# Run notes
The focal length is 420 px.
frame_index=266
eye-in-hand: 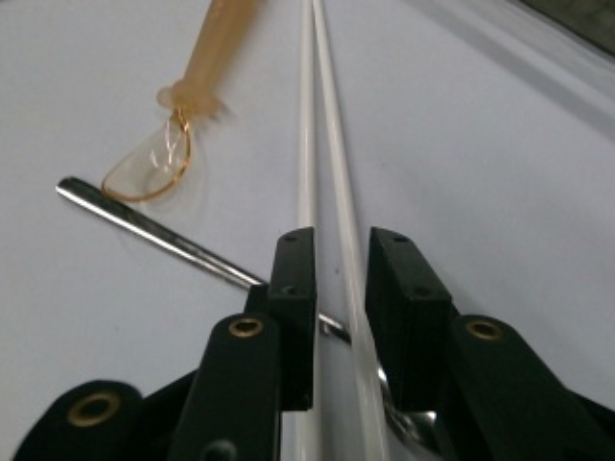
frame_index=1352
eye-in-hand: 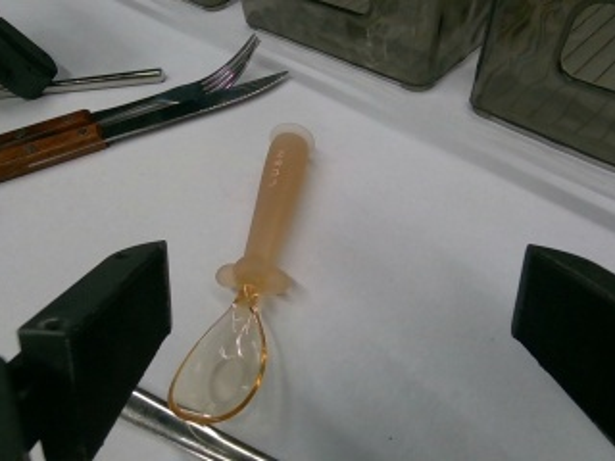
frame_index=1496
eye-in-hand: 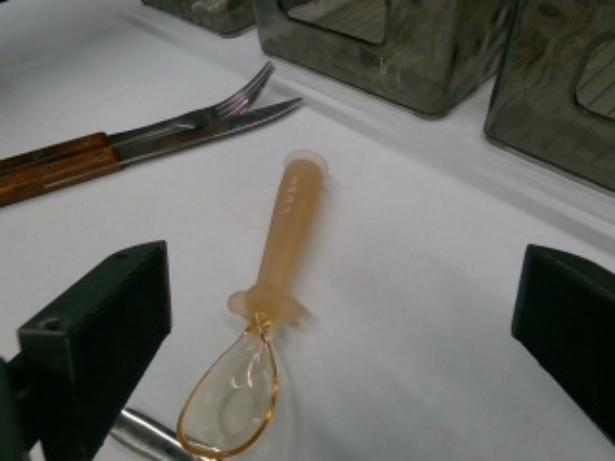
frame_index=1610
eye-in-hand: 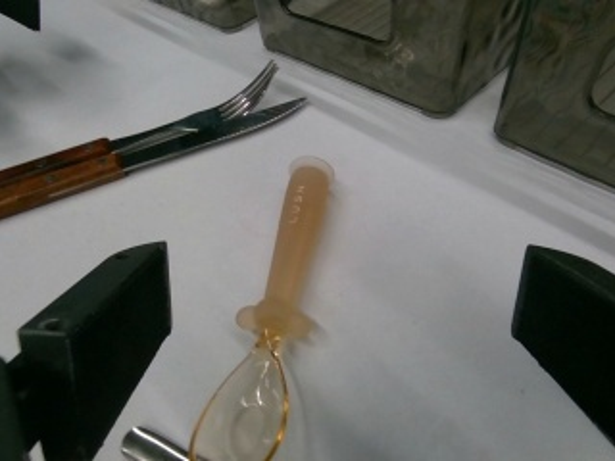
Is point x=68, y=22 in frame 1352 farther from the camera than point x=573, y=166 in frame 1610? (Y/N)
Y
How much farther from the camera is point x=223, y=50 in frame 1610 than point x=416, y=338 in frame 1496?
6.1 inches
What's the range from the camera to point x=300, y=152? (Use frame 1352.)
roughly 7.4 inches
